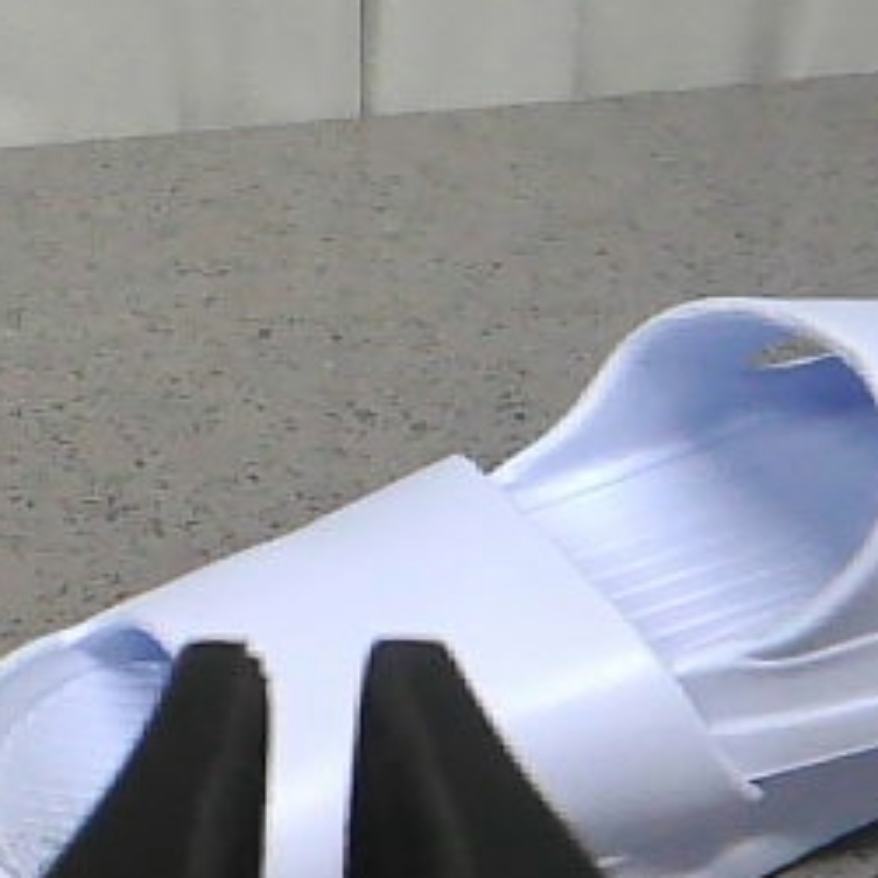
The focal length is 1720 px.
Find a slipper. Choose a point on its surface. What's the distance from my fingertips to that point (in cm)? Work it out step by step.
Where the fingertips would meet: pixel (311, 763), depth ≈ 11.6 cm
Slipper: pixel (753, 673), depth ≈ 29.6 cm
Forward = object depth - fingertip depth = 29.6 - 11.6 = 18.0 cm
Right of the fingertips ≈ 7.5 cm
Down from the fingertips ≈ 3.5 cm
Straight-line distance = √(forward² + right² + down²) = √(18.0² + 7.5² + 3.5²) = 19.8 cm
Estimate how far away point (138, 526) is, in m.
0.42
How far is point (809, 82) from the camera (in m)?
0.73
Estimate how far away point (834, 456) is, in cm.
36.7
